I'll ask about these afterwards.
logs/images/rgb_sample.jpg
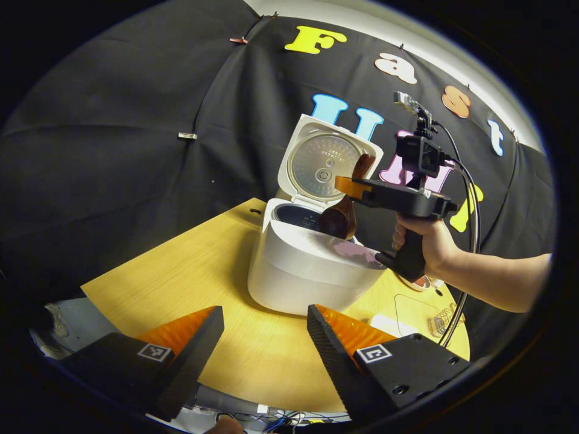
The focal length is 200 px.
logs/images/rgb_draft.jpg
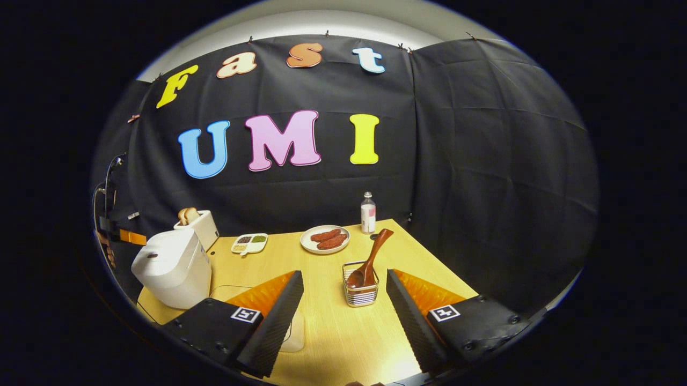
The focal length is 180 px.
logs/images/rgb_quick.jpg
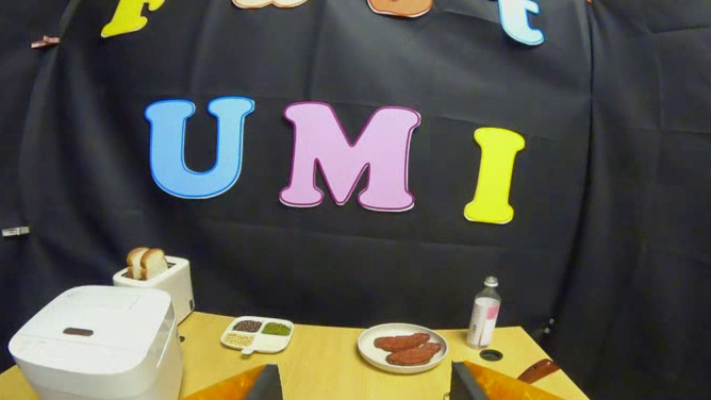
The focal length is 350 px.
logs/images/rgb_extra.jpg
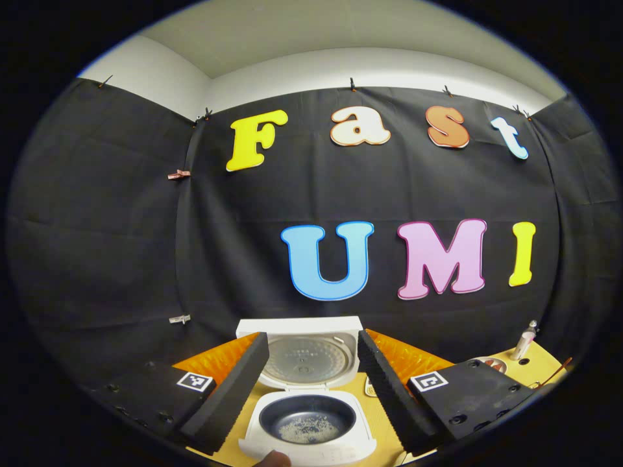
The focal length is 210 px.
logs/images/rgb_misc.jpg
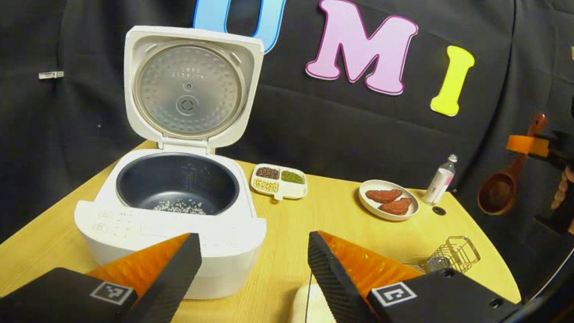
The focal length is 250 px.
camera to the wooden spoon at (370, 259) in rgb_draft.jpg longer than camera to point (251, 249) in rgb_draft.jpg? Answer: no
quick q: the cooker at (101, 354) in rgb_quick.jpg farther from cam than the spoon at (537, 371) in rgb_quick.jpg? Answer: no
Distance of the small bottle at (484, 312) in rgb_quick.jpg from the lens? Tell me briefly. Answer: The small bottle at (484, 312) in rgb_quick.jpg sits about 69.9 cm away.
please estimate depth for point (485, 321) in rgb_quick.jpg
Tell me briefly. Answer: Roughly 69.7 cm from the viewpoint.
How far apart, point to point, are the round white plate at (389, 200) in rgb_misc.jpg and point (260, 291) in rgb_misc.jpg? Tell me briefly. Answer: Approximately 49.4 cm.
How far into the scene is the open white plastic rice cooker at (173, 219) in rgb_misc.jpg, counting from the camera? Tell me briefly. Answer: Around 24.9 cm.
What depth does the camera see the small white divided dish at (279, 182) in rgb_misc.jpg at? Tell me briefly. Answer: It's 69.8 cm away.
